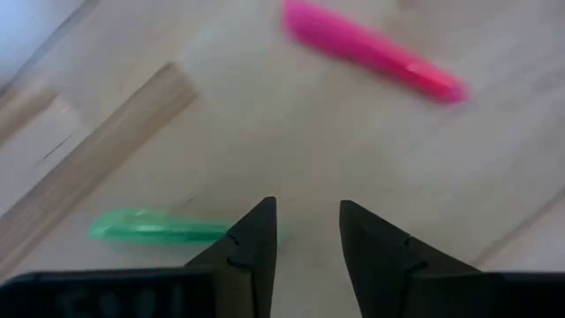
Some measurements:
the surface at x=440, y=278 compared to the surface at x=516, y=118, nearer	the surface at x=440, y=278
real distance the surface at x=285, y=106 to the surface at x=440, y=278	9.3 cm
real distance the surface at x=357, y=305 to the surface at x=418, y=81	10.1 cm
depth reading for the surface at x=285, y=106	12.6 cm
depth at the surface at x=83, y=163	13.4 cm
